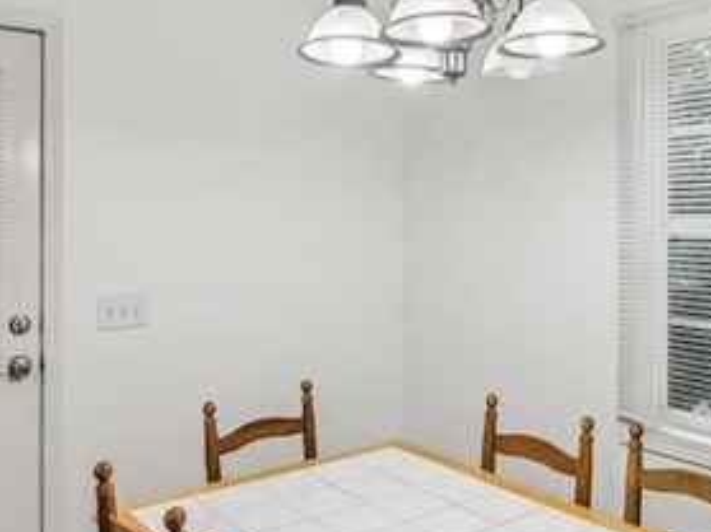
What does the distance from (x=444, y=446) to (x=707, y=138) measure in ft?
5.73

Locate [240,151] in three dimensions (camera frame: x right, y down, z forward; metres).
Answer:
(-0.45, -0.47, 3.18)

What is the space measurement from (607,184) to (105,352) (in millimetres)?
1870

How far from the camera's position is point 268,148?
10.7ft

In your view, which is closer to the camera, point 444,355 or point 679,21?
point 679,21

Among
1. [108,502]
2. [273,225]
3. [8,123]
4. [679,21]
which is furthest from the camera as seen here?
[273,225]

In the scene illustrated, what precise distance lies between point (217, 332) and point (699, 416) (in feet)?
5.93

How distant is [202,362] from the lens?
314 cm

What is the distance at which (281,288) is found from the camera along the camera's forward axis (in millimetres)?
3308

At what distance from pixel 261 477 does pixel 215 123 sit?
4.83 feet

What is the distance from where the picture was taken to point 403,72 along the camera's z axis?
1.66 meters

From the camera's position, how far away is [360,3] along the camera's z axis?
150cm

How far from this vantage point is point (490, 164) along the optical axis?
307cm

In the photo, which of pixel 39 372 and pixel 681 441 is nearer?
pixel 681 441

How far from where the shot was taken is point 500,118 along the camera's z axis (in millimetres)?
3020

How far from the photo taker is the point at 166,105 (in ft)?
9.87

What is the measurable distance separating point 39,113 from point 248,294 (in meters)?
1.01

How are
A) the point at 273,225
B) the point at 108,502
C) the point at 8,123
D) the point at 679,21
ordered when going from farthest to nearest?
the point at 273,225 → the point at 8,123 → the point at 679,21 → the point at 108,502

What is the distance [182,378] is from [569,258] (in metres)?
1.53

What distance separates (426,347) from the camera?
349cm

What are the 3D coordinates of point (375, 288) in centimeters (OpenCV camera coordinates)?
(10, 10, 355)

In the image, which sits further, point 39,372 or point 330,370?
point 330,370

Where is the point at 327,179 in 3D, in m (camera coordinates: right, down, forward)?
(-0.11, -0.38, 3.40)
